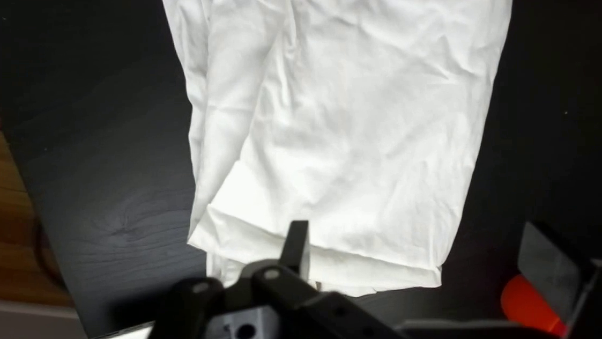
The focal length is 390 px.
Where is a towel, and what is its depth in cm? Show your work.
Position in the image: (340, 85)
Edges: (191, 147), (479, 147)
Apparent span = 479 - 191 = 288 px
Real span ≈ 24.6 cm
Distance = focal length * real span / apparent span = 390 * 24.6 / 288 = 33.3 cm
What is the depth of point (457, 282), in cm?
40.6
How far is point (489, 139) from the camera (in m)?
0.367
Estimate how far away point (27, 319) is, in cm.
73.6
